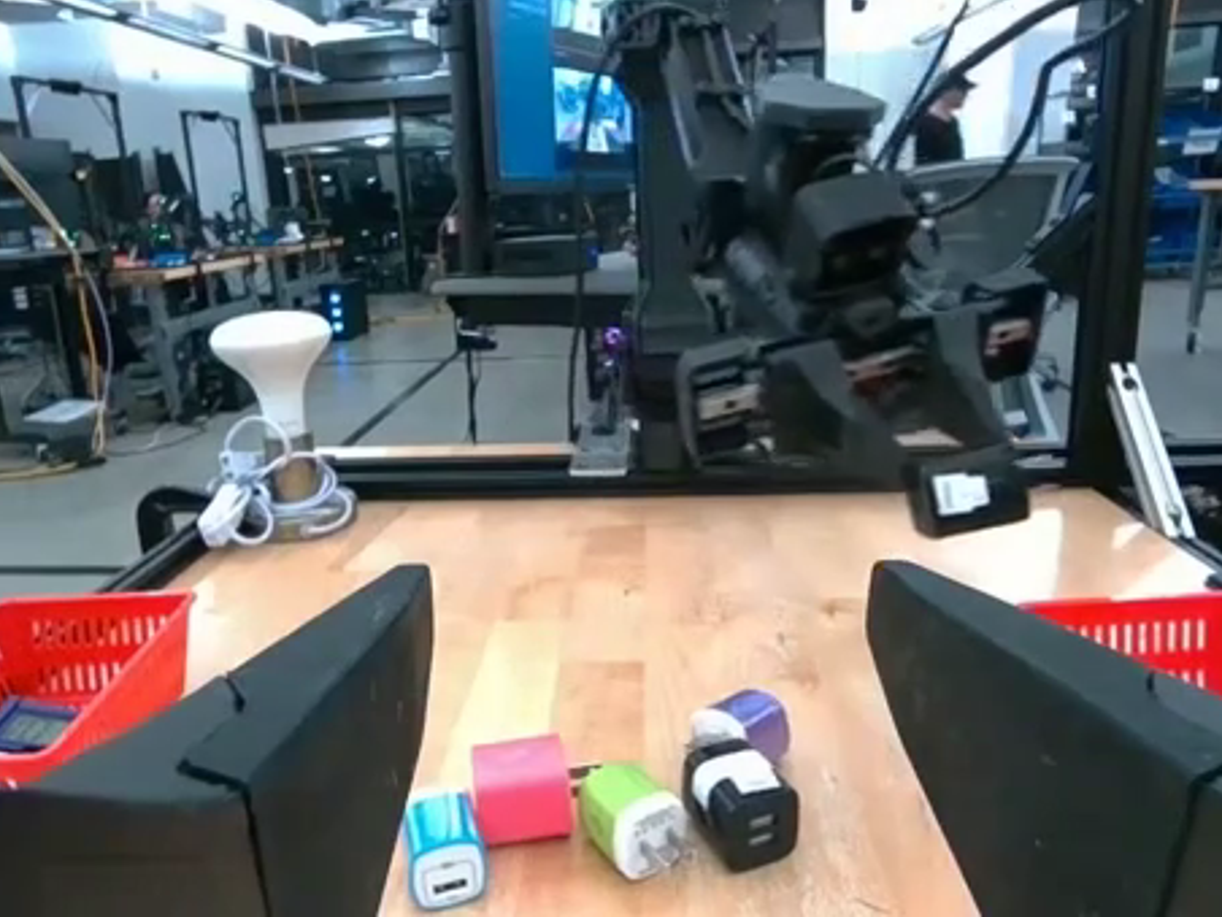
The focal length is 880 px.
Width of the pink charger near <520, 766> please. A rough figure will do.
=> 4 cm
